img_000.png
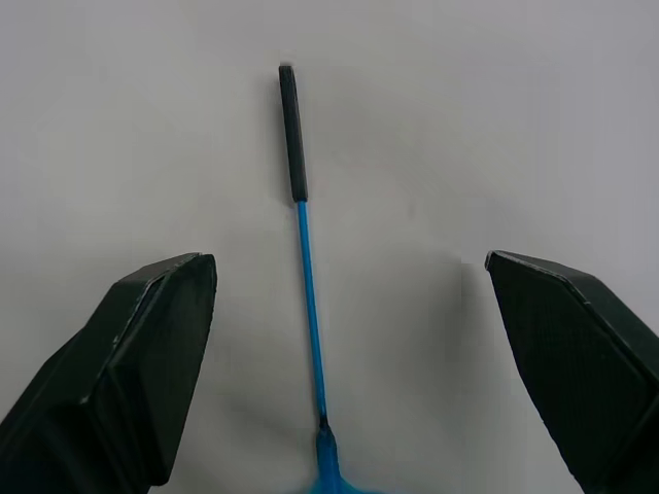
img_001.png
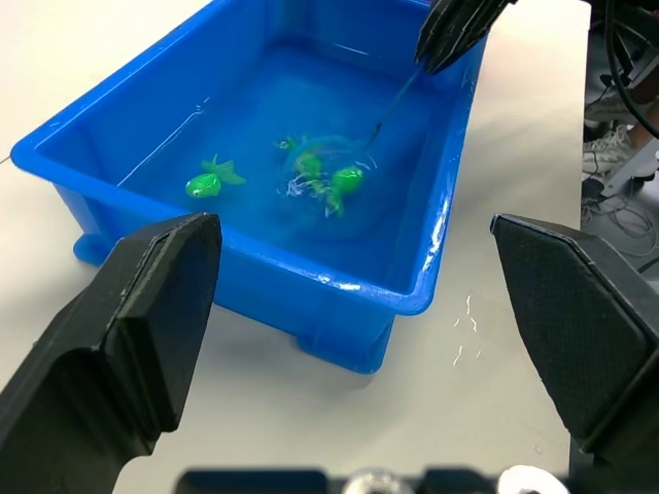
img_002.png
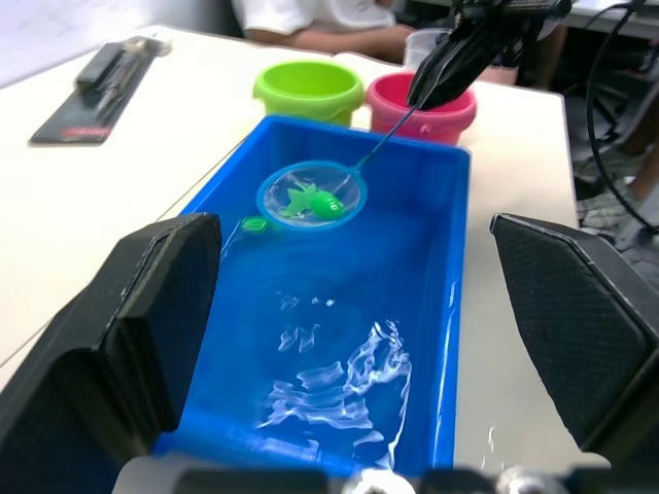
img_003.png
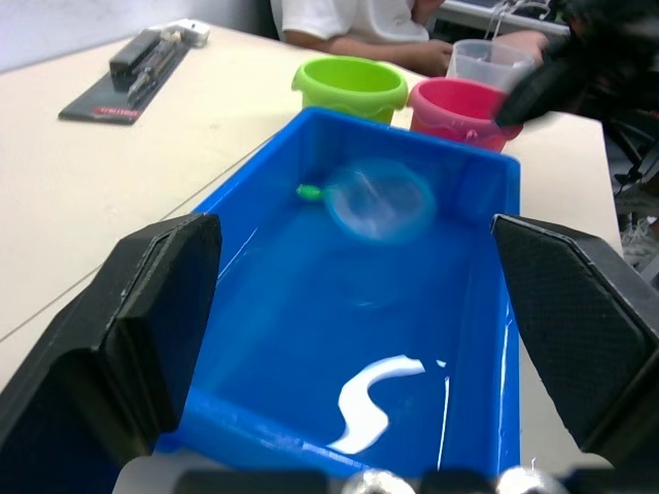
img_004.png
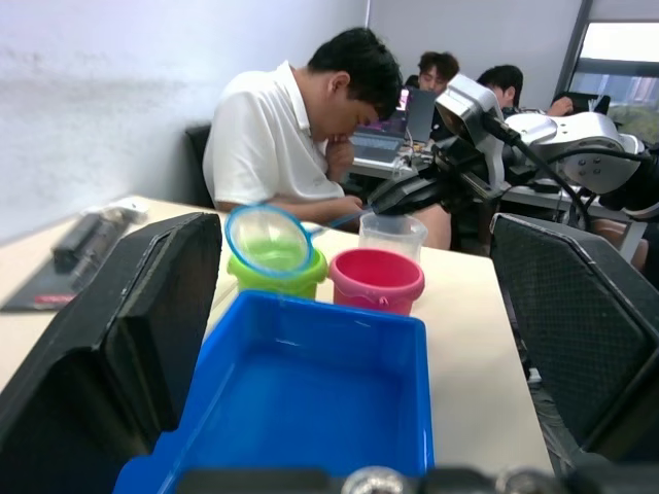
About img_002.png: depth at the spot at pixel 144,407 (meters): 0.064
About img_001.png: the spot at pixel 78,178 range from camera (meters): 0.171
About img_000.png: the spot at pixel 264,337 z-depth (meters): 0.104
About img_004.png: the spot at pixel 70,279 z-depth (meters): 0.552
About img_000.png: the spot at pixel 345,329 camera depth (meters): 0.105
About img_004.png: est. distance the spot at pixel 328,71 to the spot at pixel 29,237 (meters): 0.684
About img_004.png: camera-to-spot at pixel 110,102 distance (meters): 0.844
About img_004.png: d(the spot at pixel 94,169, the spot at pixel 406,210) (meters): 0.686
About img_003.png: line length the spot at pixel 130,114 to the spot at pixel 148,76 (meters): 0.110
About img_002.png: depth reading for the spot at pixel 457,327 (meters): 0.211
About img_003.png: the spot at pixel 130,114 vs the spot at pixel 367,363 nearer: spot at pixel 367,363
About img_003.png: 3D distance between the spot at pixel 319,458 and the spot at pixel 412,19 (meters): 1.067
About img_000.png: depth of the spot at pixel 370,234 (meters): 0.109
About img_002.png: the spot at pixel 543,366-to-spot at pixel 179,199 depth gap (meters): 0.327
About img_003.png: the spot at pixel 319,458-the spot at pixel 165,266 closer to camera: spot at pixel 165,266
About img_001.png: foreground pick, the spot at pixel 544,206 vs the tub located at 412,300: tub located at 412,300
